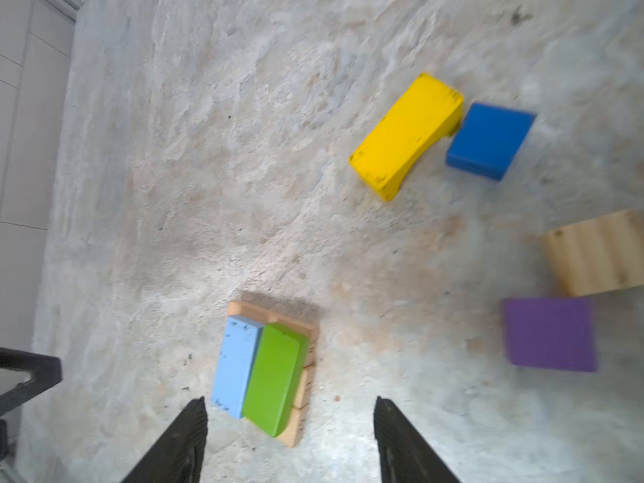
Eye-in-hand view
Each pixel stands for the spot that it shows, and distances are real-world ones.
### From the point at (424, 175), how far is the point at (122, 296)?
About 0.329 metres.

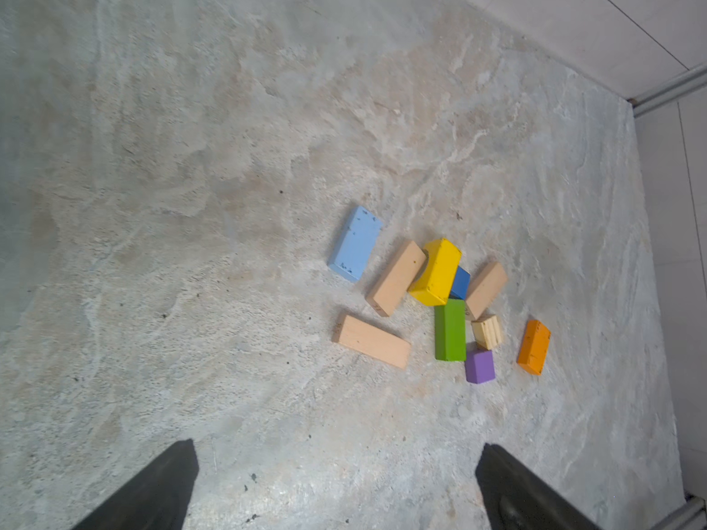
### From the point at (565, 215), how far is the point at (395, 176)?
About 0.321 metres.

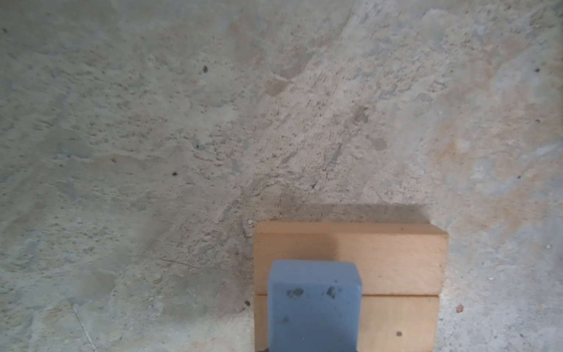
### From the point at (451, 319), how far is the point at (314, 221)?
About 0.080 metres.

